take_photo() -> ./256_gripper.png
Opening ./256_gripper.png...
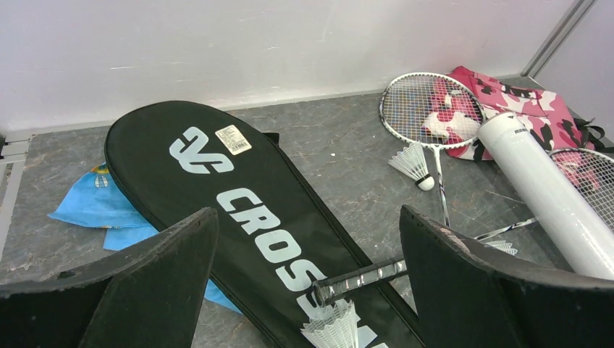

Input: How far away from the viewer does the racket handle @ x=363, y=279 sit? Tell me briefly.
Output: Estimated at 36.8 centimetres.
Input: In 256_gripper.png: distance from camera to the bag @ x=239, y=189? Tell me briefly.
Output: Close to 44.0 centimetres.
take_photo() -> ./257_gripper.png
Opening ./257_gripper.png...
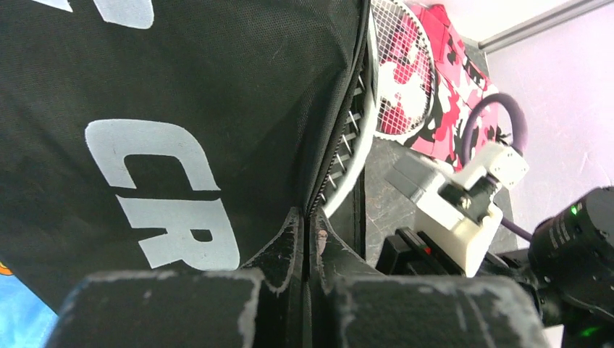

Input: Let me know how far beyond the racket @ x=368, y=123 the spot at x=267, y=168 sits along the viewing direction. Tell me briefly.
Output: About 2.1 centimetres further away.
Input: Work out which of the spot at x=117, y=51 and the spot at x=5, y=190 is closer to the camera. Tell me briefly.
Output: It looks like the spot at x=117, y=51 is nearer.
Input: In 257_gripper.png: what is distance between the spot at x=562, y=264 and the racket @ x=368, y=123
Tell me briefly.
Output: I get 15.6 centimetres.
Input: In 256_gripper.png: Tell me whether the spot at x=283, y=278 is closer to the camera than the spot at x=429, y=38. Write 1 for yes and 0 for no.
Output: 1
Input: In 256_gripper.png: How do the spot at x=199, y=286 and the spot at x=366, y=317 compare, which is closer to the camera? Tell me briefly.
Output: Closer: the spot at x=199, y=286
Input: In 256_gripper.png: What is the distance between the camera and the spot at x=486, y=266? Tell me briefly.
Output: Around 7.9 centimetres.
